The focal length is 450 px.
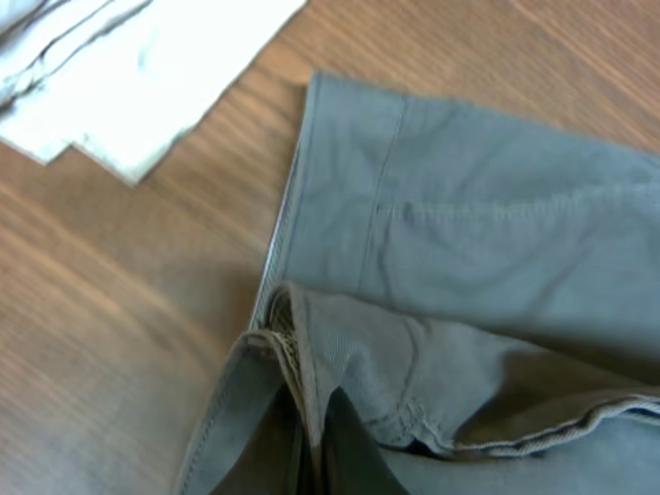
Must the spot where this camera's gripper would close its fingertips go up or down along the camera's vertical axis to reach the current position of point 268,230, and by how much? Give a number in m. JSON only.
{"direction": "up", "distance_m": 0.042}

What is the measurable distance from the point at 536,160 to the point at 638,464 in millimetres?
149

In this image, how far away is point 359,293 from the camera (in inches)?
7.84

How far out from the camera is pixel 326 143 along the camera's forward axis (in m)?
0.20

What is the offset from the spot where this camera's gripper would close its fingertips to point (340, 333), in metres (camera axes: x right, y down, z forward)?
(0.008, 0.003, 0.097)

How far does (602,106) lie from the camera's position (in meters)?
0.23

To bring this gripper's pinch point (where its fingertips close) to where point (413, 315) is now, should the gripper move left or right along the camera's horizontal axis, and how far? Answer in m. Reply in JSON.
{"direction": "right", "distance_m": 0.041}

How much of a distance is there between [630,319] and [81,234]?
0.840 ft

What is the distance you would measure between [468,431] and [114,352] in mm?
156

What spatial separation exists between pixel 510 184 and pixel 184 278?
0.516ft

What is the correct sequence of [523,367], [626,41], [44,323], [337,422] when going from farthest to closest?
[626,41] > [523,367] > [44,323] > [337,422]

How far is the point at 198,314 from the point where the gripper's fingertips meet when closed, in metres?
0.11

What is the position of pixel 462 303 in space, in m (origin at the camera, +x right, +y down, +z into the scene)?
(0.061, 0.026, 0.207)

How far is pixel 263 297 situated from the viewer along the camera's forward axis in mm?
194

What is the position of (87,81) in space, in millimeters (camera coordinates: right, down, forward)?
(-97, -66, 174)

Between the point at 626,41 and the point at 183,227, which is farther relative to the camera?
the point at 626,41

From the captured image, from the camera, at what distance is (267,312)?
0.627 feet

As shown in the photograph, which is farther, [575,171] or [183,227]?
[575,171]

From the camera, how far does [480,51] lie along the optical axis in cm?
22.0

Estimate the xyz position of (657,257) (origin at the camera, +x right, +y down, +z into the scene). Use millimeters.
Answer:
(162, 5, 224)

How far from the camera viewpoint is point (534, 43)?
0.22m

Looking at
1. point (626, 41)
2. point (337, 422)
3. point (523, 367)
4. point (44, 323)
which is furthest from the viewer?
point (626, 41)

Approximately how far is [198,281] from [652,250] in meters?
0.22

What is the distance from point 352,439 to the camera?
0.224 ft

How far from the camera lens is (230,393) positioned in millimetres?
187

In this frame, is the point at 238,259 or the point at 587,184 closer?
the point at 238,259

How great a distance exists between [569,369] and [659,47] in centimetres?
17.3
